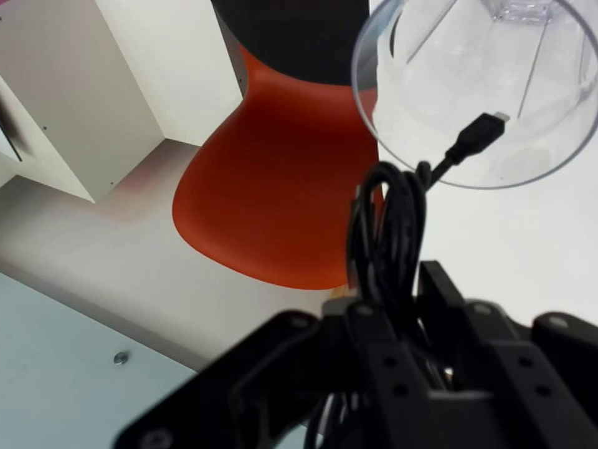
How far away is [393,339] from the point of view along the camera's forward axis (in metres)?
0.10

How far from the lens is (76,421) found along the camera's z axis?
0.88 m

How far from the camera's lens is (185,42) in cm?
99.3

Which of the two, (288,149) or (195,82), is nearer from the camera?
(288,149)

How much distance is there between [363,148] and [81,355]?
2.385ft

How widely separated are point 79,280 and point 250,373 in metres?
1.15

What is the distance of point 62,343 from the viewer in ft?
3.28

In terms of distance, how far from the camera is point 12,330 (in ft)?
3.41

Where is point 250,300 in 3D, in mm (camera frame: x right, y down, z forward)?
(-105, 166, 1010)

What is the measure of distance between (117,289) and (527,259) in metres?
0.92

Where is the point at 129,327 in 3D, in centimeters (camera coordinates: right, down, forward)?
(-36.8, 22.4, 101.7)

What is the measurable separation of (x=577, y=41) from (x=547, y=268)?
0.26 m

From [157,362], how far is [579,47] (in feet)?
2.94

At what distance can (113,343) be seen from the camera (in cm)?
97.6

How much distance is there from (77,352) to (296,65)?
2.434 feet

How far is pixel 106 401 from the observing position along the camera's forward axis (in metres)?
0.90

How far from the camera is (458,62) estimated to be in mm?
253

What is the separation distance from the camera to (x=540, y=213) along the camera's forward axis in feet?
1.28

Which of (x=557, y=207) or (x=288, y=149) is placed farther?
(x=288, y=149)

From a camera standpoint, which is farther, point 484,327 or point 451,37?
point 451,37

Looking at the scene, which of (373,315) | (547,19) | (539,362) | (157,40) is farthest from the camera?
(157,40)

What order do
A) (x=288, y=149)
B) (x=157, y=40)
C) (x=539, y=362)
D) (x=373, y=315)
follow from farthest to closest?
(x=157, y=40) → (x=288, y=149) → (x=373, y=315) → (x=539, y=362)

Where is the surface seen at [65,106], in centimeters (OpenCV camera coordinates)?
(-51.1, -25.9, 102.8)
